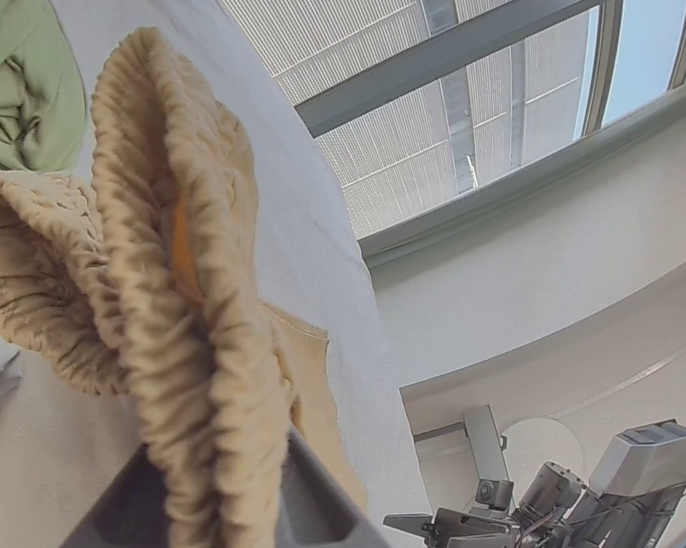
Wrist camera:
Point (372, 109) sits deeper in the scene than point (402, 11), by 22 centimeters.
The direct distance between point (490, 366) and point (253, 28) works out to 216 centimeters.
Looking at point (490, 366) and point (253, 28), the camera sits closer to point (253, 28).
The Euclidean distance from point (402, 11) to point (372, 109) measures 41 centimeters.
The depth of point (521, 84) is 173 centimeters.
In this photo, of point (462, 119) and point (476, 303), the more distant one is point (476, 303).
The distance of point (521, 84) from point (462, 119) is about 36 centimeters.
